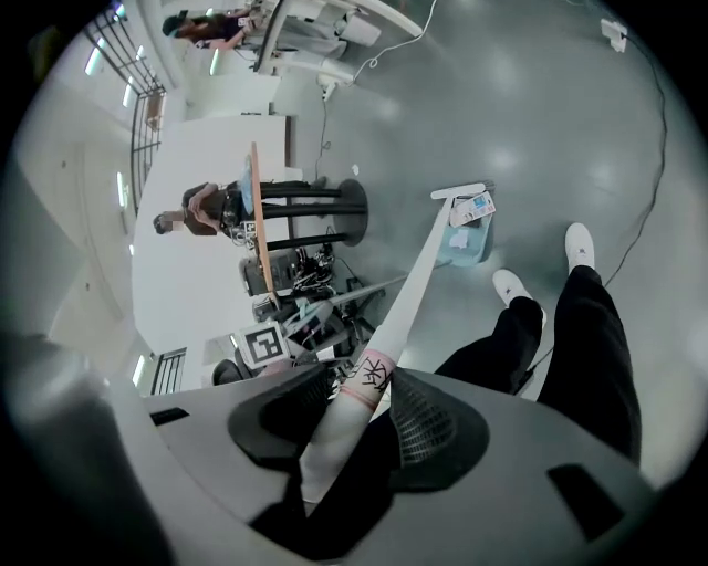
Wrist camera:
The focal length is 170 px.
viewer distance to the packet at pixel <479, 207> (meters) = 0.545
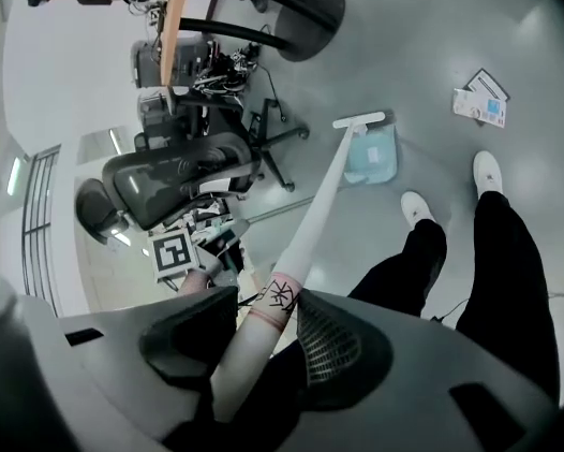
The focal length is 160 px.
viewer distance to the point at <133, 105> (meters) = 1.712
